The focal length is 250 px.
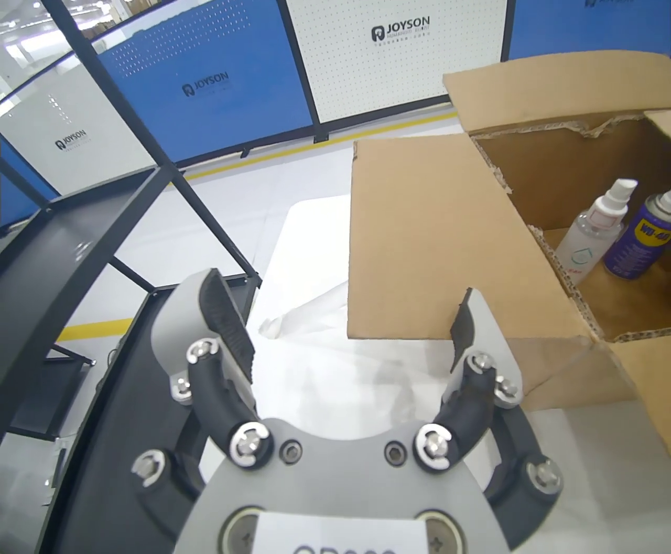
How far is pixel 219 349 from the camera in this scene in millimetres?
83

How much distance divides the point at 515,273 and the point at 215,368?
0.16 m

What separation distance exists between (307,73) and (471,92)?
2118mm

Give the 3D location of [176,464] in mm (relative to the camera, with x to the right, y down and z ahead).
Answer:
(-45, 52, 65)

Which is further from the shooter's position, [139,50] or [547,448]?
[139,50]

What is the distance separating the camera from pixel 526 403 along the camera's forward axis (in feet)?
0.69

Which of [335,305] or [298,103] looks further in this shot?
[298,103]

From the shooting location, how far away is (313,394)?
0.944 ft

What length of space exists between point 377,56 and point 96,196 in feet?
6.84

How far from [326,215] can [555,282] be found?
405mm

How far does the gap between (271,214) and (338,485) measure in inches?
70.29

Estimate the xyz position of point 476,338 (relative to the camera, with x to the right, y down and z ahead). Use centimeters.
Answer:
(5.1, 2.3, 9.2)

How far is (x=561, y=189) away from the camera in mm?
296

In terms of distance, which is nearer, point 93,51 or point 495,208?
point 495,208

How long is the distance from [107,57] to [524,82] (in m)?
2.87

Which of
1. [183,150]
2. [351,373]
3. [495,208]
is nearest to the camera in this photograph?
[495,208]

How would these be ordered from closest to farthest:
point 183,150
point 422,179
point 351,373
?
1. point 422,179
2. point 351,373
3. point 183,150

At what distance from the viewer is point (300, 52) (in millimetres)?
1764

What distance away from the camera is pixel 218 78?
74.14 inches

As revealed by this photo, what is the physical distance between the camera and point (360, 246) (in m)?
0.17

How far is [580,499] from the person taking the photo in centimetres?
17.8

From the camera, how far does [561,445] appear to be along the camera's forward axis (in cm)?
20.5

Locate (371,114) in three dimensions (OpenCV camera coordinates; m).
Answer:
(0.263, -1.364, 2.061)
